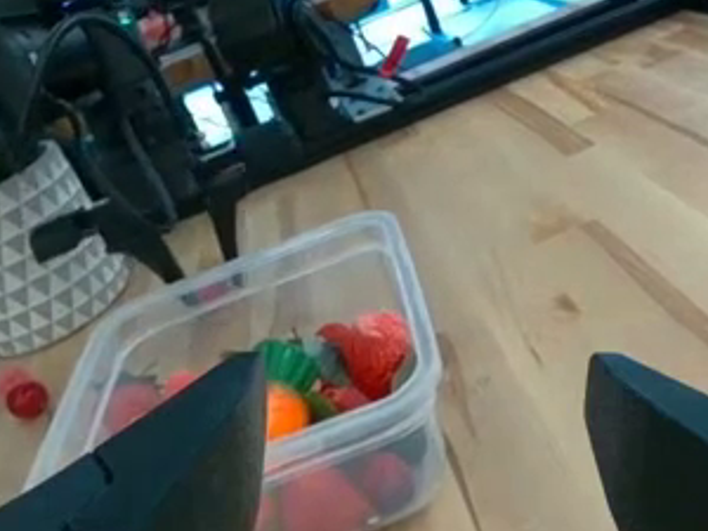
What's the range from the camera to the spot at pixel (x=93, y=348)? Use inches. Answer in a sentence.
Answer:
Along the camera's viewing axis, the spot at pixel (x=93, y=348) is 15.1 in out.
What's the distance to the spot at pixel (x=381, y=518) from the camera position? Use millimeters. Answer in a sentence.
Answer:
Seen from the camera, the spot at pixel (x=381, y=518) lies at a depth of 307 mm.
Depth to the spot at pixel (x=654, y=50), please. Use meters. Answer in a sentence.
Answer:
Along the camera's viewing axis, the spot at pixel (x=654, y=50) is 0.666 m out.
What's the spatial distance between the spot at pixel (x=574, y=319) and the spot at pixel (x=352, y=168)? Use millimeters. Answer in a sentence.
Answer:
Between the spot at pixel (x=574, y=319) and the spot at pixel (x=352, y=168), the distance is 353 mm.
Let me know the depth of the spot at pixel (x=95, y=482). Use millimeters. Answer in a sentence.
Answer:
The spot at pixel (x=95, y=482) lies at roughly 67 mm from the camera.
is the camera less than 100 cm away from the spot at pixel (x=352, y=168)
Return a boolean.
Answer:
True
